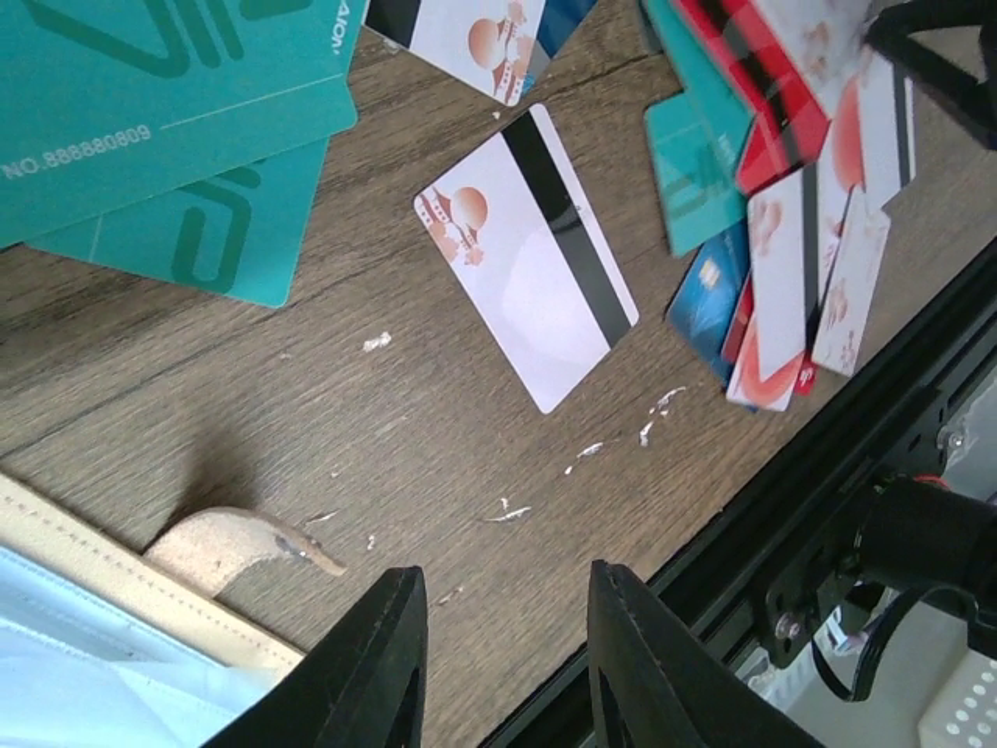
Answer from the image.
Centering the claw on the white striped card located at [525, 259] means moving it 6 millimeters to the right and 25 millimeters up.
Moving straight along its axis, the tool tip reaches the level of the white striped card located at [525, 259] after 118 millimeters.
